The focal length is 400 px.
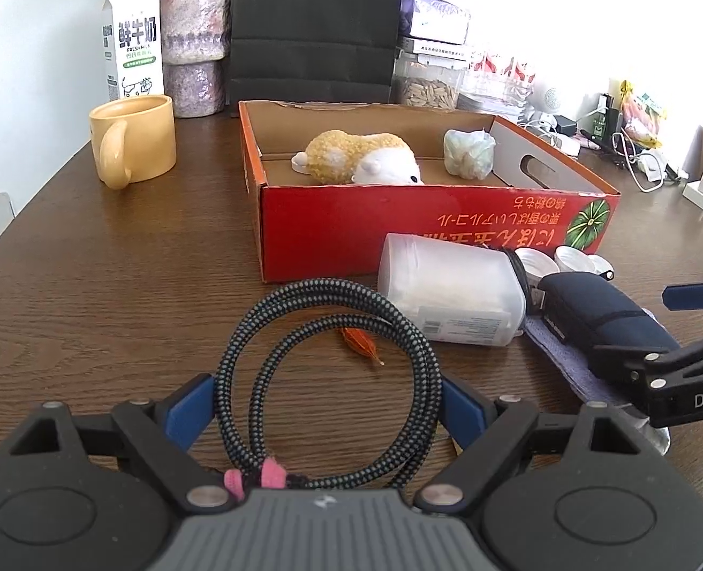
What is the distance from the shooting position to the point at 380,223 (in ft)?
0.820

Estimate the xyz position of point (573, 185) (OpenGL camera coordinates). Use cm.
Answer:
(23.4, 10.3, -36.4)

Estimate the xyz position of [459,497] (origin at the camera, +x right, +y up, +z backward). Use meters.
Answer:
(0.019, -0.037, -0.060)

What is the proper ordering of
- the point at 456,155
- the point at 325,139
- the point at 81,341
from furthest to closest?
the point at 456,155 > the point at 325,139 > the point at 81,341

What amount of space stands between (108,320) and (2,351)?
8.1cm

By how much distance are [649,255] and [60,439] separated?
52.9 cm

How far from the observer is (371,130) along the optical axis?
439 millimetres

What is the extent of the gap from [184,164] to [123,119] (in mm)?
103

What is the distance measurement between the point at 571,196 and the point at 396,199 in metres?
0.160

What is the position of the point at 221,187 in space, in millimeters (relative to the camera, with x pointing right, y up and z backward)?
(-127, 97, -369)

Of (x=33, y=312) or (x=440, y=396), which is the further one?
(x=33, y=312)

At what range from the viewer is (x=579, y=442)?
73 millimetres

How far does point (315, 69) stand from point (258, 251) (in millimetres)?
408

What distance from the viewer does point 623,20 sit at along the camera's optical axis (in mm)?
614

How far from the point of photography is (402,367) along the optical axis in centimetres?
22.0

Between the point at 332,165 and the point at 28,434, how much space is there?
31.8 centimetres

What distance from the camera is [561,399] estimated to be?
210 millimetres

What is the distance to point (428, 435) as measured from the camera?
0.412ft

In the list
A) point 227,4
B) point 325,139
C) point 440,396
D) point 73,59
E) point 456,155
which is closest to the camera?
point 440,396

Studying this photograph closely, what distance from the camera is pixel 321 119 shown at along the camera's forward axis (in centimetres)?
41.4

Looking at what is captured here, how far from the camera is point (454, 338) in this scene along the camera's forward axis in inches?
8.91

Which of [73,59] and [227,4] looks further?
[73,59]

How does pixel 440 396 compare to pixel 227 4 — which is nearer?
pixel 440 396
